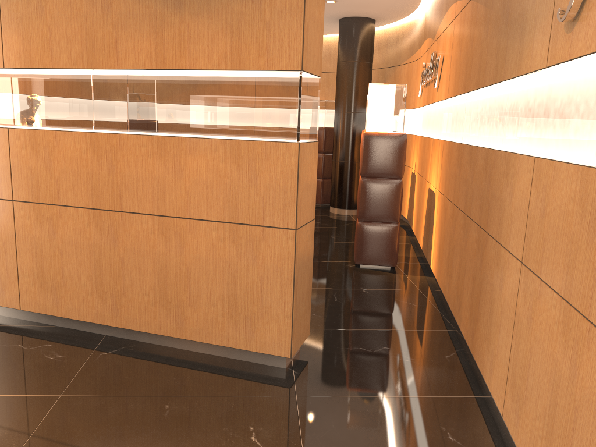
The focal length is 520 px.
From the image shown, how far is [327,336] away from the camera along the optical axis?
386 cm

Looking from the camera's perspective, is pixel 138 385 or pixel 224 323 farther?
pixel 224 323

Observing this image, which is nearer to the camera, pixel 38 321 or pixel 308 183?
pixel 308 183

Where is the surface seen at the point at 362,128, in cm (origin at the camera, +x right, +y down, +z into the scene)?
(112, -163, 887)

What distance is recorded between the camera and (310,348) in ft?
12.0

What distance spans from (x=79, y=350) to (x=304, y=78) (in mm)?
2328

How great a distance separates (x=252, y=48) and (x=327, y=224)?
5355mm

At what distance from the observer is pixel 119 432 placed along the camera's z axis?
2593mm

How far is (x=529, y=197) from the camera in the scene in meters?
2.47

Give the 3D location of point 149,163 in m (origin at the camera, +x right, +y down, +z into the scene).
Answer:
(-0.95, -0.38, 3.32)

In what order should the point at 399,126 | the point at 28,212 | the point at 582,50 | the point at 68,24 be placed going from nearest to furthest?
the point at 582,50
the point at 68,24
the point at 28,212
the point at 399,126

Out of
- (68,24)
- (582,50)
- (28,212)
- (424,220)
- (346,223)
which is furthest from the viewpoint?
(346,223)

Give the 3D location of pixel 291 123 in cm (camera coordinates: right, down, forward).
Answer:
(-4, -58, 300)

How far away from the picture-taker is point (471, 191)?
375 cm

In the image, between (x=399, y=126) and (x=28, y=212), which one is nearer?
(x=28, y=212)

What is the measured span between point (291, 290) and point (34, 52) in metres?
2.34

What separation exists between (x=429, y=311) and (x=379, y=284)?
80 cm

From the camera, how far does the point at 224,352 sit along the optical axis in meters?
3.46

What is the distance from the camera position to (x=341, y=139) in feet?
29.2

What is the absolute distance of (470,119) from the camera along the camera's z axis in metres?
3.95

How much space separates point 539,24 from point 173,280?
2568 millimetres

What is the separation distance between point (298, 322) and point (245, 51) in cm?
170

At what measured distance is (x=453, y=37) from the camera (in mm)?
4965
